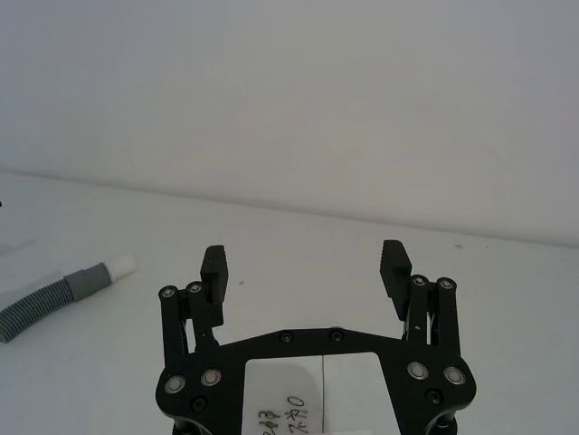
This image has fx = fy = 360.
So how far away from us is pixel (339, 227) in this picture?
about 479 mm
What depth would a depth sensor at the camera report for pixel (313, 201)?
about 512 mm
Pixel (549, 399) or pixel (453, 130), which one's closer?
pixel (549, 399)
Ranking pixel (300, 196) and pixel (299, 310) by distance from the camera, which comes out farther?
pixel (300, 196)
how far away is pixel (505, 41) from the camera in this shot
about 373 mm
